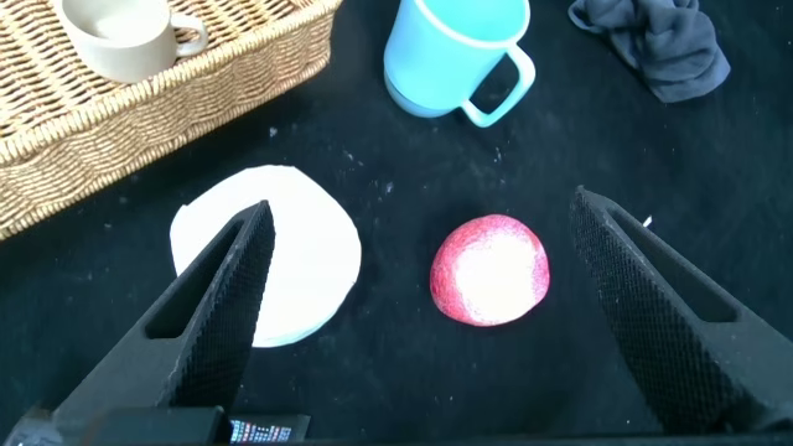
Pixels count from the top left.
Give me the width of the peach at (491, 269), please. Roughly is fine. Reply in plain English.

Maybe 0.07 meters.

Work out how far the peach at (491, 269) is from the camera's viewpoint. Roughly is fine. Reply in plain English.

Roughly 0.23 meters from the viewpoint.

